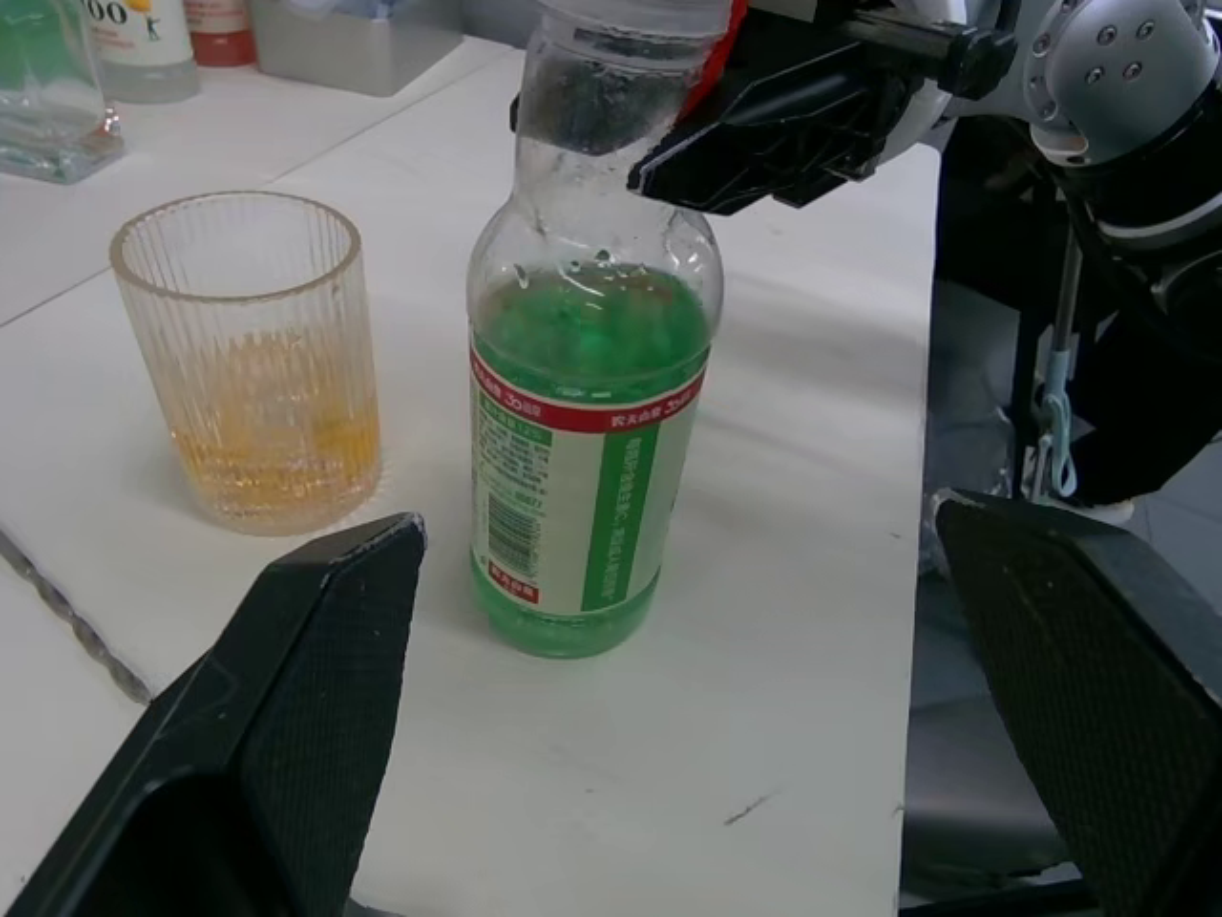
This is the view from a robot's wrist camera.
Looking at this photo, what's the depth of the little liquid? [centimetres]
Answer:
approx. 24.1 centimeters
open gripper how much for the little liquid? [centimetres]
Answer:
approx. 6.4 centimeters
